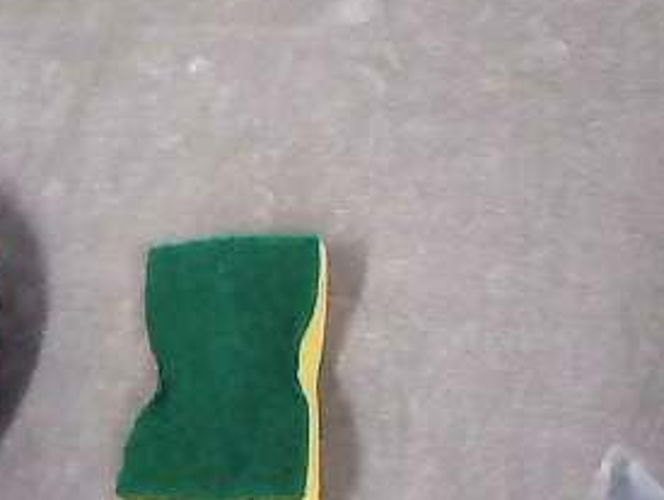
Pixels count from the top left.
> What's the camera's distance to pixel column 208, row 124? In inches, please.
18.6
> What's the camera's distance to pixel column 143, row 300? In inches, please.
17.1
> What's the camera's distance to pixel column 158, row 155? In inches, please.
18.5
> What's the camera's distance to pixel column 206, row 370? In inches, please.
14.7
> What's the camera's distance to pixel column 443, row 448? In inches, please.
14.8
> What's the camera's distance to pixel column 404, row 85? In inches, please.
18.0
